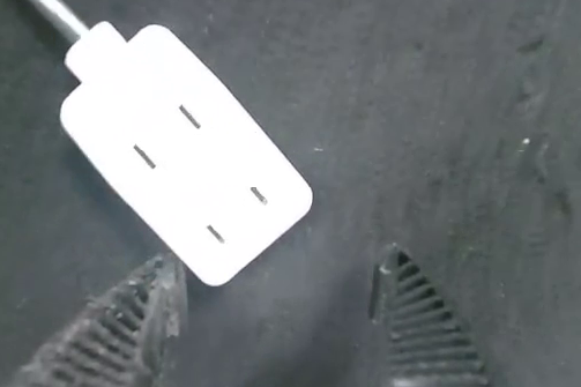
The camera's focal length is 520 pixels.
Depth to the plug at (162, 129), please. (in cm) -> That's 10.5 centimeters.
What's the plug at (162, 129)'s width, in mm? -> Close to 30 millimeters.
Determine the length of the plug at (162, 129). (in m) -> close to 0.058 meters
